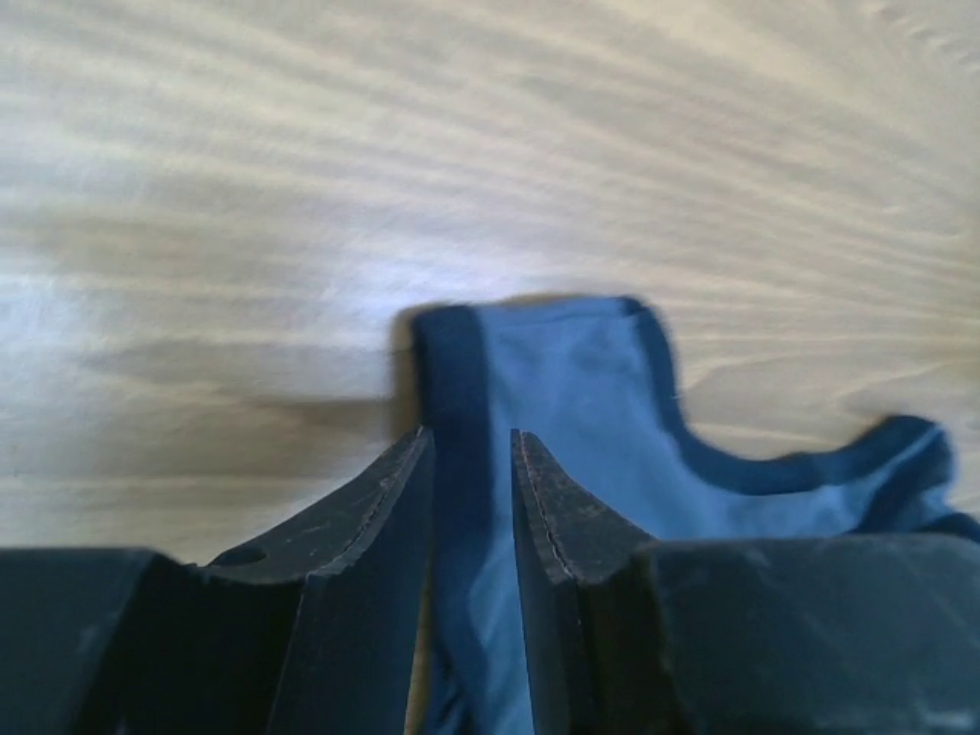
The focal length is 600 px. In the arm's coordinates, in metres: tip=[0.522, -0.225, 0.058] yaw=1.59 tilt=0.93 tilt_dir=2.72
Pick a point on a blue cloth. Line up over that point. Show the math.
Blue cloth: pixel (576, 371)
Going straight down, the gripper lands at: (422, 424)
Offset right in the picture ~ 0.053 m
Offset up in the picture ~ 0.013 m
Picture right, in the arm's axes = (cos(yaw), sin(yaw)) = (cos(1.59), sin(1.59)) = (-0.019, 1.000)
Picture up, in the arm's axes = (-sin(yaw), cos(yaw)) = (-1.000, -0.019)
Move = offset right * picture right + offset up * picture up = 0.053 * (-0.019, 1.000) + 0.013 * (-1.000, -0.019) = (-0.014, 0.053) m
Target = tip + move = (0.522, -0.225) + (-0.014, 0.053) = (0.508, -0.172) m
Length of the move = sqrt((-0.014)**2 + 0.053**2) = 0.055 m
Lined up already (within 0.02 m)? 0.055 >= 0.02, so no
